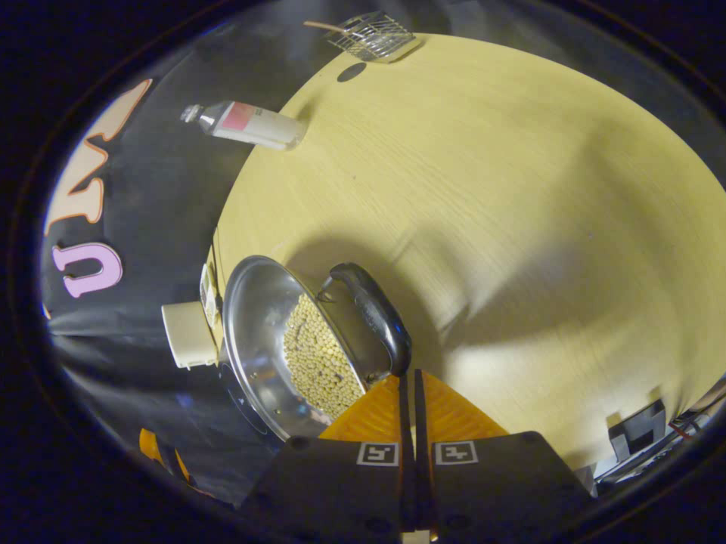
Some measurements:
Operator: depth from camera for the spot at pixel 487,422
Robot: 7.1 cm
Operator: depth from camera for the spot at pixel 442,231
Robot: 17.2 cm
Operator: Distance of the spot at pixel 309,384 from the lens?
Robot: 27.0 cm
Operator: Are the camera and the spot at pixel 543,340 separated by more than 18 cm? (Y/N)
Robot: N
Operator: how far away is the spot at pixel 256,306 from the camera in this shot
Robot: 27.5 cm
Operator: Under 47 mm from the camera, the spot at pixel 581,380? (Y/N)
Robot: N
